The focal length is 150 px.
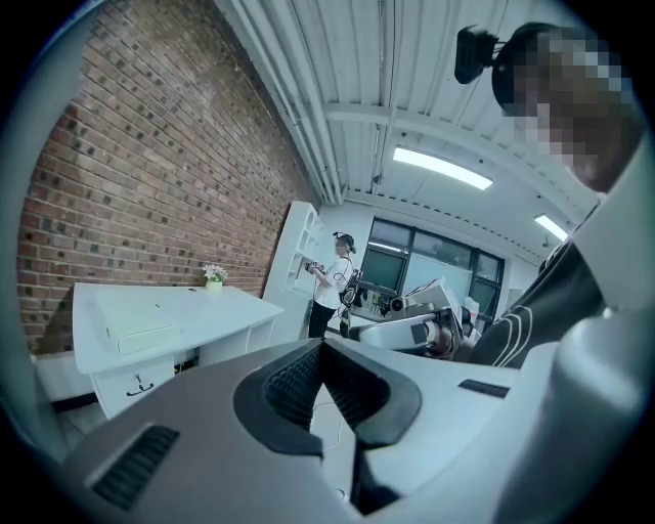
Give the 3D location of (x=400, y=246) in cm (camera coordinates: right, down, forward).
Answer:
(162.3, -33.4, 304.8)

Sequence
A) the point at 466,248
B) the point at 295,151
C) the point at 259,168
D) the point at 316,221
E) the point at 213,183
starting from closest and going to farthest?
the point at 213,183 → the point at 259,168 → the point at 295,151 → the point at 316,221 → the point at 466,248

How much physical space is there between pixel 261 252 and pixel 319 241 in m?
1.29

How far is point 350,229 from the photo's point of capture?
303.4 cm

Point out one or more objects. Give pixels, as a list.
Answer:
- folder (143, 333)

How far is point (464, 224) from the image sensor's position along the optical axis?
2582 mm

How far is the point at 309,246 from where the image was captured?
7.531 feet

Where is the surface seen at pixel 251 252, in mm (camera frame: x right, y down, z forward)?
(-763, -102, 1541)

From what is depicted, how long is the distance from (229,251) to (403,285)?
309.7 cm

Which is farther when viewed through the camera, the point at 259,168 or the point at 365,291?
the point at 365,291

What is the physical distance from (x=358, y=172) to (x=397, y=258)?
1.85 m

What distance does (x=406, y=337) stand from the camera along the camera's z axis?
0.409 feet

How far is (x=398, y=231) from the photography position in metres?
3.08

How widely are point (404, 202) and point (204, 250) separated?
3350mm

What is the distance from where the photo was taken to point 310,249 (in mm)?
2360

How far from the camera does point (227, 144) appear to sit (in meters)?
0.87

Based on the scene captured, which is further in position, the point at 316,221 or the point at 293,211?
the point at 316,221

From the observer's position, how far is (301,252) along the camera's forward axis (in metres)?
2.04
